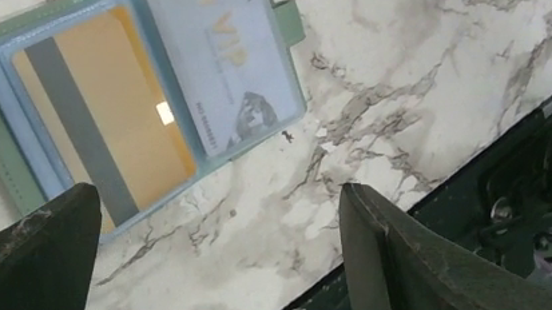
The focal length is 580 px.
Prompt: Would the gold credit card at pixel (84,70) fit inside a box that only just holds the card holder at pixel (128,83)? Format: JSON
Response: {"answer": "yes"}

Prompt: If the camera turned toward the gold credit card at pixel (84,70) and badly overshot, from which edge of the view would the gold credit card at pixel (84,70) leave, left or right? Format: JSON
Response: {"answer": "right"}

